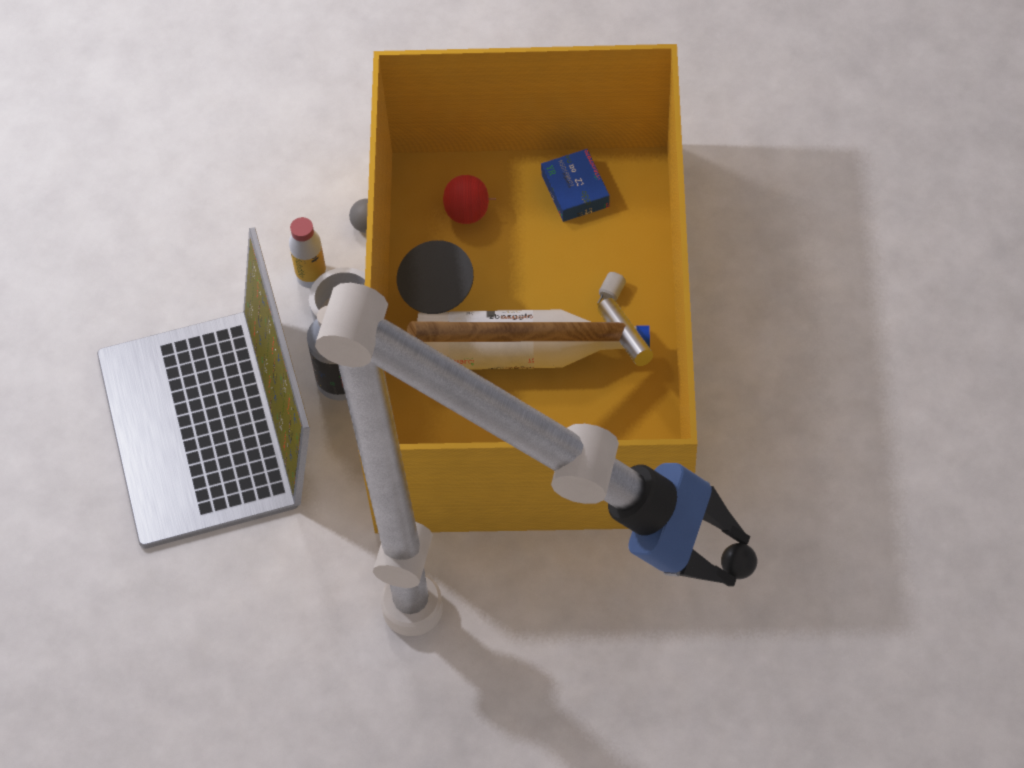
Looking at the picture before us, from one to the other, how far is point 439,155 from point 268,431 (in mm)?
492

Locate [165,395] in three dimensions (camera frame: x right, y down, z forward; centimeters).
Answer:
(-45.5, 1.5, 289.2)

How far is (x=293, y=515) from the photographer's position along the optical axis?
9.218 ft

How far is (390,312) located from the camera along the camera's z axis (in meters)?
2.956

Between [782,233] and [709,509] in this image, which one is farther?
[782,233]

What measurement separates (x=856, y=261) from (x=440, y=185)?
1.907 feet

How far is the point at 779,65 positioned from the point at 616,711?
3.325ft

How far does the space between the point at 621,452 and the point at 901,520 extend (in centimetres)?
40.8

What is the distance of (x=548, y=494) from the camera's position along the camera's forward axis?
106.36 inches

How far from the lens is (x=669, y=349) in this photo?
2911 millimetres

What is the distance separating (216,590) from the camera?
2.760 meters

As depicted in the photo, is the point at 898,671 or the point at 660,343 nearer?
the point at 898,671

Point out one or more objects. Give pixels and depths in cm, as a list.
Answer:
- hammer [543, 332]: 277.7 cm
- bottle [306, 252]: 291.2 cm

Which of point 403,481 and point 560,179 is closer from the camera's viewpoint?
point 403,481

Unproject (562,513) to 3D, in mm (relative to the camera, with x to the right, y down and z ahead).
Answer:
(63, 161, 2746)

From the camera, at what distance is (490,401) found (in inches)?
86.54

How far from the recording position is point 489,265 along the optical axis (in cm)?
298.9

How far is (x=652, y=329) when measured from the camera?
9.606ft
